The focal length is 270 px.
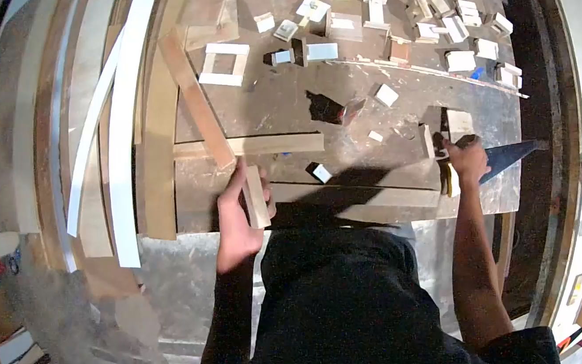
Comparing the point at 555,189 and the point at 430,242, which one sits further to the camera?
the point at 430,242

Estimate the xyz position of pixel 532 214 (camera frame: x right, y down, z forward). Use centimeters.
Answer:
(138.5, 16.5, 111.3)

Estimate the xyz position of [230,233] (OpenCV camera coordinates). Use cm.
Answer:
(-8.1, 6.6, 35.0)

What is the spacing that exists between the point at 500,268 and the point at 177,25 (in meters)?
1.898

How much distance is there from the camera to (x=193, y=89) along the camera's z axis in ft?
1.978

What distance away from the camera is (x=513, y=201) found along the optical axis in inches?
24.42

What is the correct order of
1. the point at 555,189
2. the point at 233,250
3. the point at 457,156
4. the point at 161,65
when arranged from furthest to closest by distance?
the point at 555,189, the point at 161,65, the point at 457,156, the point at 233,250

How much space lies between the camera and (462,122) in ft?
1.825

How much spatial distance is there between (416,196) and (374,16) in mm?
482

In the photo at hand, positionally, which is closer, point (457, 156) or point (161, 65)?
point (457, 156)

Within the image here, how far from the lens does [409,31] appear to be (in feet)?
1.952

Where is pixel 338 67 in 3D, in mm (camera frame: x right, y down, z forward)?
(109, -280, 620)

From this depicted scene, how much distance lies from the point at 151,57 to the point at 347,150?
1.890ft

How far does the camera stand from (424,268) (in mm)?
1410

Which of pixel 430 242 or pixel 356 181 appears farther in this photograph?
pixel 430 242

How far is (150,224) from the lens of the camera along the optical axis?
637 mm

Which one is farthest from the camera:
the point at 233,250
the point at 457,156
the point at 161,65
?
the point at 161,65

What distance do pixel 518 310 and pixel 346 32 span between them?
183.7 cm

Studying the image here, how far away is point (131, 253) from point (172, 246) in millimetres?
788

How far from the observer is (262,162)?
25.27 inches

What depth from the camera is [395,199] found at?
637 mm

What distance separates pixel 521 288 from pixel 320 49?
175.0 cm

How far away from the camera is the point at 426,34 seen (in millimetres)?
567
